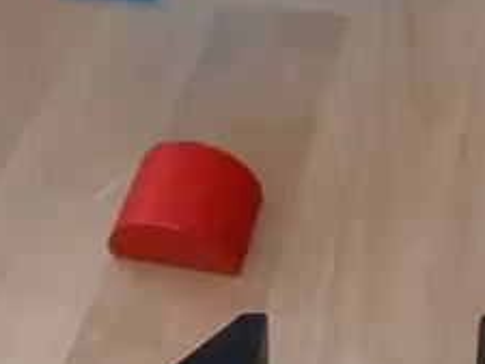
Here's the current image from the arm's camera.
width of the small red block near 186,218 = 35 millimeters.
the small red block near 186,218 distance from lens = 187 millimeters.
